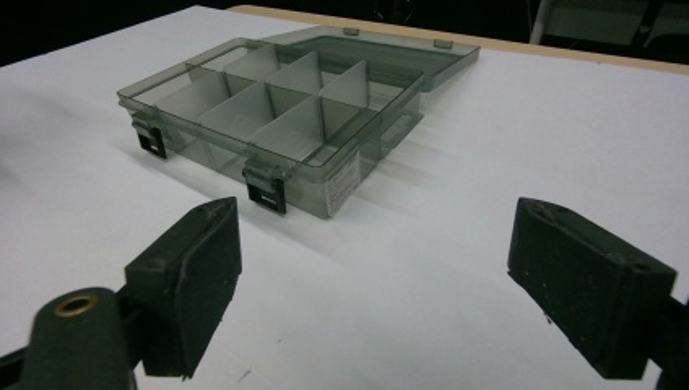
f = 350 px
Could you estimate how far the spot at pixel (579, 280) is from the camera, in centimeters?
7.1 centimeters
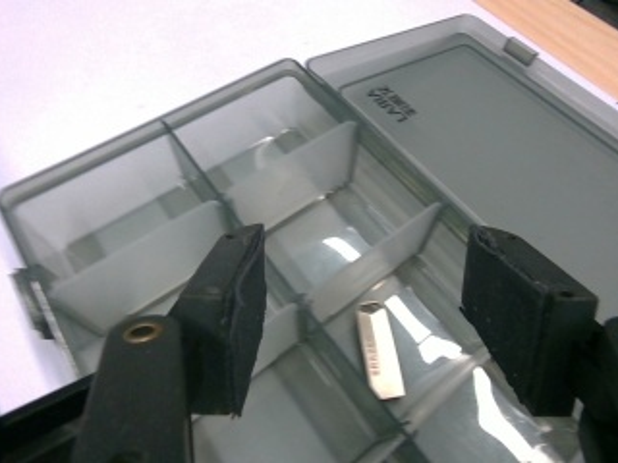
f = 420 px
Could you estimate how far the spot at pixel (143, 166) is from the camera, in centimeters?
18.1 centimeters
